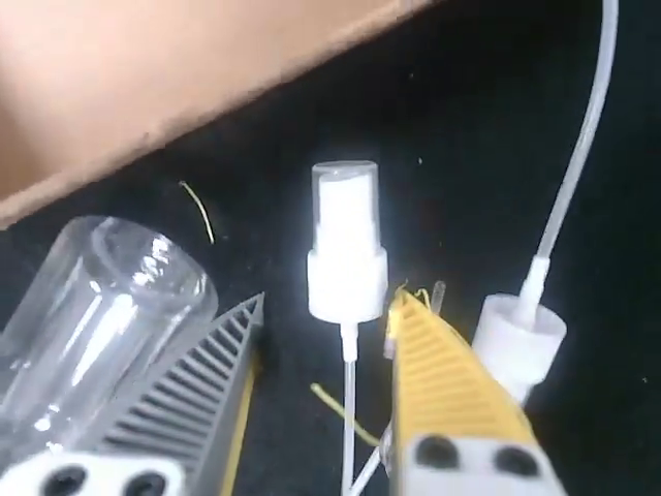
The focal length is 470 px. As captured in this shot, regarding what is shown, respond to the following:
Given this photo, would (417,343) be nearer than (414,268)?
Yes

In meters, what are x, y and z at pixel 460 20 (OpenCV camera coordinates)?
(0.039, -0.061, 0.130)

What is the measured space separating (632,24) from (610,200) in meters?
0.05

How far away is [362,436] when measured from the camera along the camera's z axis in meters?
0.16

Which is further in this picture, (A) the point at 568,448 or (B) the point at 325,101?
(A) the point at 568,448

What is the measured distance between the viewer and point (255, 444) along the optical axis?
166 millimetres

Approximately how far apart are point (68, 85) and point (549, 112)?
0.458ft

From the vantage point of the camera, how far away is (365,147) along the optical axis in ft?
0.46

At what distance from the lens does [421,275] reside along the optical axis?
0.486ft

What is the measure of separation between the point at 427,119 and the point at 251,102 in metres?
0.05

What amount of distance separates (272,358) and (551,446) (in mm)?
101

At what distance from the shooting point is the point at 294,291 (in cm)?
15.2

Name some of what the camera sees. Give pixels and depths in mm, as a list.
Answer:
- cardboard box [156,72]: 135 mm

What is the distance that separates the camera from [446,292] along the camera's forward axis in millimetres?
149

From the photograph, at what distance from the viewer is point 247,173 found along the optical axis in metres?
0.14

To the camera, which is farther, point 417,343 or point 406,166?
point 406,166

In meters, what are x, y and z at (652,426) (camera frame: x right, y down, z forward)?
(0.113, 0.063, 0.159)

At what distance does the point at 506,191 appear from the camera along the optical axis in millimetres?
141
